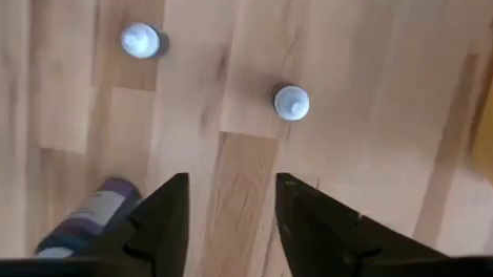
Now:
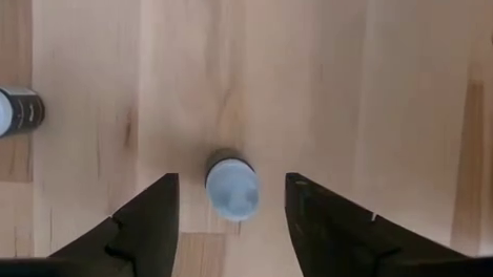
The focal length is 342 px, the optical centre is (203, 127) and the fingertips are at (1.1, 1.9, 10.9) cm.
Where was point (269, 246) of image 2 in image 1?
[307, 148]
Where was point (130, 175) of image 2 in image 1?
[220, 96]
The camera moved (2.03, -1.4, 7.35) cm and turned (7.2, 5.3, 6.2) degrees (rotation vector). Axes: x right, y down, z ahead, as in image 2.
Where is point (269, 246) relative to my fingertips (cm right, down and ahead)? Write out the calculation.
Same point in image 1: (307, 148)
Lens distortion: small
With the camera's turn undone = (307, 148) rotated by (-7.2, -5.3, -6.2) degrees = (278, 181)
Parallax in y = 181 - 246 = -65 px
Pixels from centre = 181 - 127 = 54 px
Depth = (focal length * move down - pixels from centre * move ahead) / parallax = (342 * (-1.4) - 54 * 7.35) / (-65) = (-478.8 - 396.9) / (-65) = -875.7 / (-65) = 13.5 cm
Right of the camera = (x - centre x) * depth / focal length = (269 - 203) * 13.5 / 342 = 2.6 cm
Down from the camera = (y - centre y) * depth / focal length = (246 - 127) * 13.5 / 342 = 4.7 cm
Offset = (right, down, depth) - fingertips = (2.6, 4.7, 13.5) - (1.1, 1.9, 10.9) = (1.5, 2.8, 2.6) cm
Between the fingers? no
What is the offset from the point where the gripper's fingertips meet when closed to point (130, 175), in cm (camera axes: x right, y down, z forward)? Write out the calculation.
Same point in image 1: (220, 96)
Lens distortion: small
With the camera's turn undone = (220, 96) rotated by (-7.2, -5.3, -6.2) degrees = (187, 139)
Parallax in x = 187 - 130 = 57 px
Pixels from centre = 187 - 203 = -16 px
Depth = (focal length * move right - pixels from centre * move ahead) / parallax = (342 * 2.03 - (-16) * 7.35) / 57 = (694.26 - (-117.6)) / 57 = 811.86 / 57 = 14.2 cm
Right of the camera = (x - centre x) * depth / focal length = (130 - 203) * 14.2 / 342 = -3.0 cm
Down from the camera = (y - centre y) * depth / focal length = (175 - 127) * 14.2 / 342 = 2.0 cm
Offset = (right, down, depth) - fingertips = (-3.0, 2.0, 14.2) - (1.1, 1.9, 10.9) = (-4.1, 0.1, 3.3) cm
Between the fingers? no
